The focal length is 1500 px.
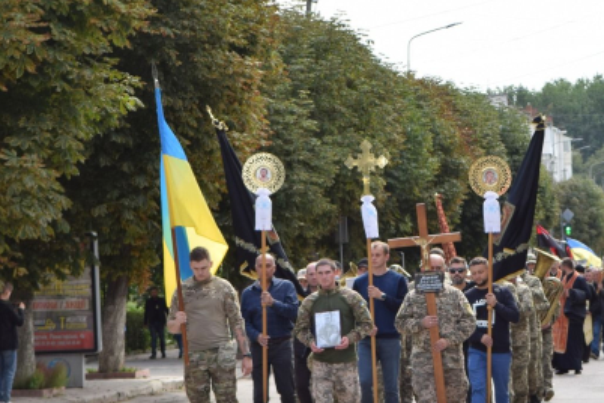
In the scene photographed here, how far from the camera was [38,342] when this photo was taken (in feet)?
91.7

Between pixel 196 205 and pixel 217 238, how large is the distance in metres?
0.44

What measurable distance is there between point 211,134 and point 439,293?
1373 cm

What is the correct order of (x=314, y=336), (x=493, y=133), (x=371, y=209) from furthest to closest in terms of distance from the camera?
(x=493, y=133)
(x=371, y=209)
(x=314, y=336)

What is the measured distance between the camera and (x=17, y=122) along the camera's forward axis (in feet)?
69.3

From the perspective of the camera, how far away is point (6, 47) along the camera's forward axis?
64.1 ft

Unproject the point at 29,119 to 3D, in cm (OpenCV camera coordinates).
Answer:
(-376, -113, 2111)

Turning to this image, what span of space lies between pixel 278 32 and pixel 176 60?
915 centimetres

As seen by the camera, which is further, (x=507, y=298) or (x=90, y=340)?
(x=90, y=340)

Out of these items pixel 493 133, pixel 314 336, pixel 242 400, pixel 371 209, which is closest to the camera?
pixel 314 336

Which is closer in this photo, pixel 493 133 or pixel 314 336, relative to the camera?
pixel 314 336

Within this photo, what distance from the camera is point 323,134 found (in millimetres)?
41949

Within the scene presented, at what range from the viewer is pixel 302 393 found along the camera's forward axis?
55.1 ft

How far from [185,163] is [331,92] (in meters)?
26.3

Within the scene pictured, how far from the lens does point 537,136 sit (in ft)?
56.0

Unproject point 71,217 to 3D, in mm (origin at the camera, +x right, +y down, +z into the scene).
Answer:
(-4065, 284, 26893)

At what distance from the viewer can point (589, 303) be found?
3083 centimetres

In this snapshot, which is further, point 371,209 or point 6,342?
point 6,342

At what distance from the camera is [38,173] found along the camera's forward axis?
67.3ft

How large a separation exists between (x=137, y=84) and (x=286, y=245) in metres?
14.3

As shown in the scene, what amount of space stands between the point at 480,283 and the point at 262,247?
2.44 m

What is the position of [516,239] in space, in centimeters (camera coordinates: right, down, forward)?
(245, 44, 1705)

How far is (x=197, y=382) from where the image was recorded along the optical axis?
13.9 meters
